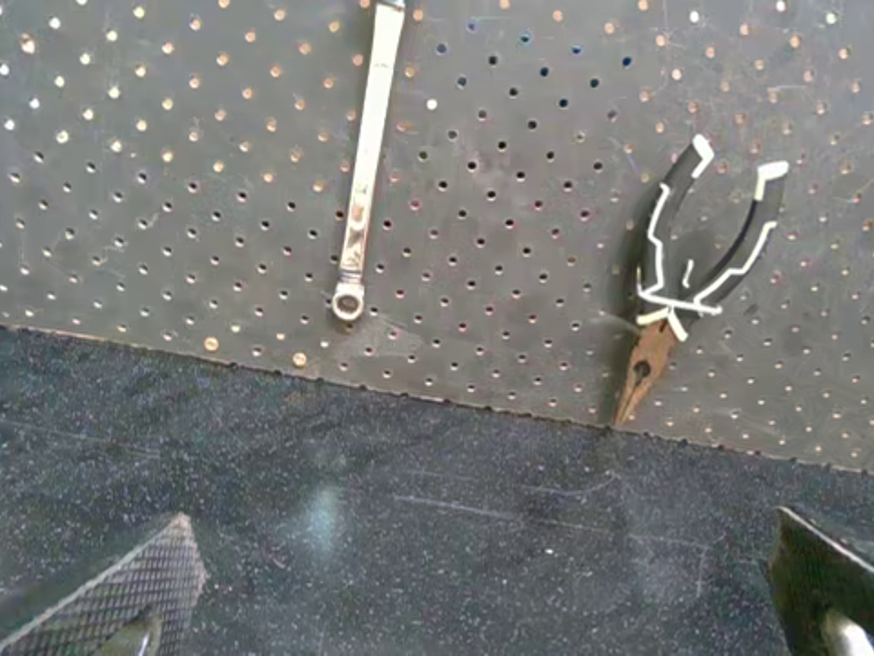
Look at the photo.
Lateral shift needed to align the end effector with the pliers @ [685, 285]?
A: left by 0.11 meters
B: right by 0.11 meters
Answer:
B: right by 0.11 meters
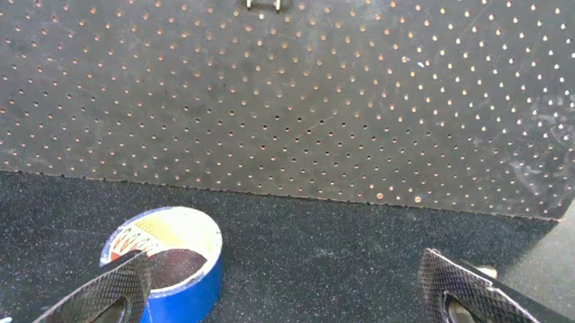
Lateral shift needed to align the end effector with the tape roll @ [168, 229]?
A: right by 0.11 meters
B: left by 0.11 meters
Answer:
B: left by 0.11 meters
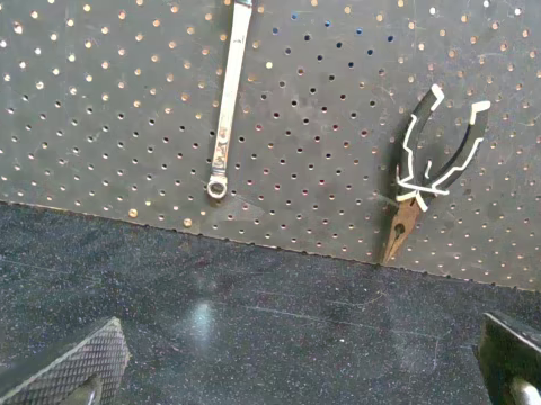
Lateral shift needed to align the end effector with the pegboard @ [80, 82]?
A: left by 0.19 meters
B: right by 0.19 meters
Answer:
A: left by 0.19 meters
